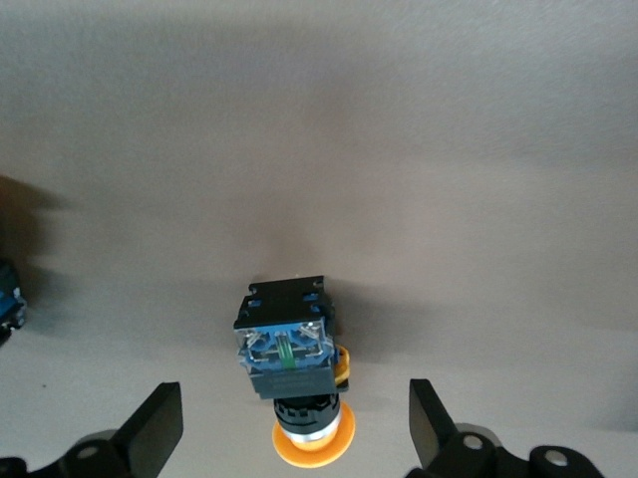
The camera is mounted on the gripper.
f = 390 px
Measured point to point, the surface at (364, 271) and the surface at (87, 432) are 18.9 centimetres apart.
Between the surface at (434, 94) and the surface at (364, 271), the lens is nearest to the surface at (434, 94).
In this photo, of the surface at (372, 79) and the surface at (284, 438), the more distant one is the surface at (284, 438).
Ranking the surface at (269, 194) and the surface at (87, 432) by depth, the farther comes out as the surface at (87, 432).
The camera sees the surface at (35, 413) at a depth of 21.0 centimetres.
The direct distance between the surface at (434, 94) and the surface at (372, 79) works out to 2.1 centimetres.
